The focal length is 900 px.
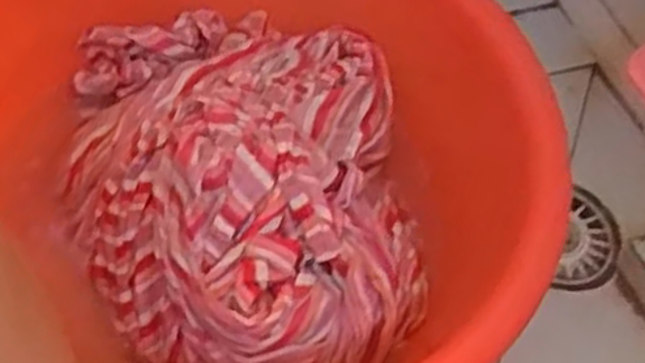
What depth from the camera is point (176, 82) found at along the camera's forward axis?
2.069 feet

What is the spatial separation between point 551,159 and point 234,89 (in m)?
0.205

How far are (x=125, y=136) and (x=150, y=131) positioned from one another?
2.6 centimetres

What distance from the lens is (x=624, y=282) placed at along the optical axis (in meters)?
0.697

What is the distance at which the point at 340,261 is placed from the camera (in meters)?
0.541

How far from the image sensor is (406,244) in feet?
2.060

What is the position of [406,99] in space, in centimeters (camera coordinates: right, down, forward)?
(6.2, -6.1, 68.7)

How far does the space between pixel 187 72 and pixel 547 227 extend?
0.868 feet

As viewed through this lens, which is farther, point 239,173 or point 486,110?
point 486,110

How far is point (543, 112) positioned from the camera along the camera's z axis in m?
0.587

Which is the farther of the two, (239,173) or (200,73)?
(200,73)

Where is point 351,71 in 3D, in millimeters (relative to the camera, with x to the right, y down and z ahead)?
(19, -78, 640)

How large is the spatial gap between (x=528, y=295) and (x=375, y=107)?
0.622 ft

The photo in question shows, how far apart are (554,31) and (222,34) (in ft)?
1.118

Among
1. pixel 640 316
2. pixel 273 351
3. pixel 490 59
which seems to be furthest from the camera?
pixel 640 316

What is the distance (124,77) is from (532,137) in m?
0.304

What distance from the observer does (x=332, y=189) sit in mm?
562

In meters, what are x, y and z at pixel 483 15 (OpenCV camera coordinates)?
(0.108, -0.113, 0.627)

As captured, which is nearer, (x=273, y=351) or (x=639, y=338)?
(x=273, y=351)

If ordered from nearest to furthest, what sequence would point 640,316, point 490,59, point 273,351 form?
point 273,351 → point 490,59 → point 640,316

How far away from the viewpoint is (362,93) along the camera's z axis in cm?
63.4

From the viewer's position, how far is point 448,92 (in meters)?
0.655

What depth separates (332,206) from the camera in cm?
54.9
